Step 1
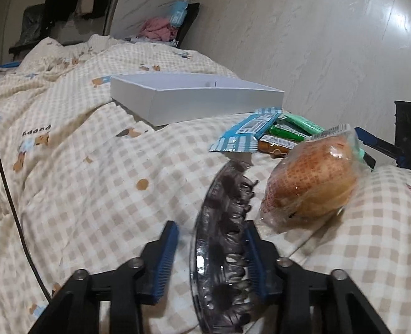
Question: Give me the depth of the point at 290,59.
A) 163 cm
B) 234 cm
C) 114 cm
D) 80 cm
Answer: D

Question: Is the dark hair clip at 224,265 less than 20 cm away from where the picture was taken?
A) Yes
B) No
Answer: A

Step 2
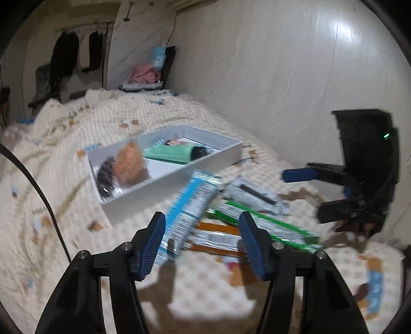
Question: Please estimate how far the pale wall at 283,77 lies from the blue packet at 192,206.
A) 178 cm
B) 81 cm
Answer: B

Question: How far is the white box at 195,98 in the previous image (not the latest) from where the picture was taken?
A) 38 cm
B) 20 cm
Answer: B

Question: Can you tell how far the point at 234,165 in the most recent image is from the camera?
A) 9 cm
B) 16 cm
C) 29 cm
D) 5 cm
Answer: C

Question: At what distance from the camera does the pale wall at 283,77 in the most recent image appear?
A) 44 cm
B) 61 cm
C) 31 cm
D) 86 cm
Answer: B

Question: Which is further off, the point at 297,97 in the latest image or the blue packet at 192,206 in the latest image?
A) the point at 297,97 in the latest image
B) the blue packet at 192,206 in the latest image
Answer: A

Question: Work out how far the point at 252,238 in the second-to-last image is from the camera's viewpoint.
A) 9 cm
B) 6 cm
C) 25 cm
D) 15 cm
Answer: A

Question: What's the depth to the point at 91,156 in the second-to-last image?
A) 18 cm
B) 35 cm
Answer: A

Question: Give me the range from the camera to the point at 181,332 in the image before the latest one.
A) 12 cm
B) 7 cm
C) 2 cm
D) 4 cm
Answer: B

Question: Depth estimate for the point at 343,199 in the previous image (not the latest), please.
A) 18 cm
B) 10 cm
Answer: B

